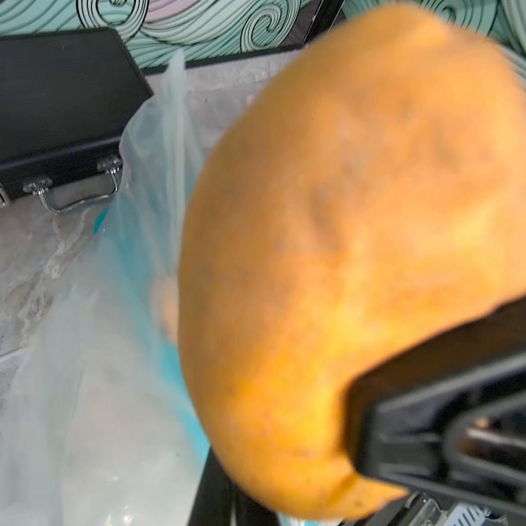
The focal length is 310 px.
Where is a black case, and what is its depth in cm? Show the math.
Position in the image: (17, 110)
Endpoints: (10, 36), (26, 194)
Size in the image = sqrt((26 - 10)^2 + (194 - 36)^2) = 159 px
Actual size: about 21.5 cm
Depth = focal length * actual size / size in the image = 310 * 21.5 / 159 = 41.9 cm
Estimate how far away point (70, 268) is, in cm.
39.9
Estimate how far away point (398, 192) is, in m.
0.05
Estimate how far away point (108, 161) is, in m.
0.44
